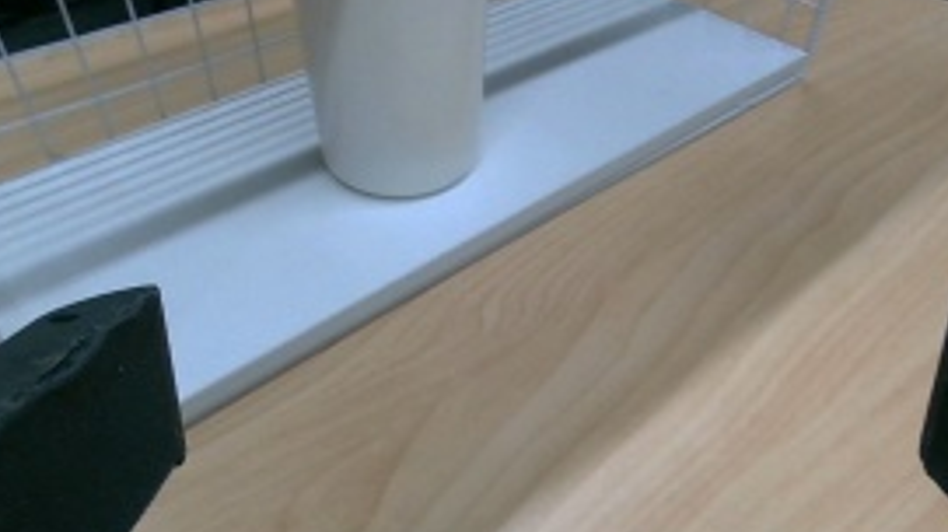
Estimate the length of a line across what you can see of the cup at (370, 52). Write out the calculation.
Actual size ≈ 6.1 cm
Endpoints: (306, 52), (480, 52)
Size in the image = 480 − 306 = 174 px
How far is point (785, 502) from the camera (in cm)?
23.0
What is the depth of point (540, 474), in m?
0.233
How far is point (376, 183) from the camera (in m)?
0.296
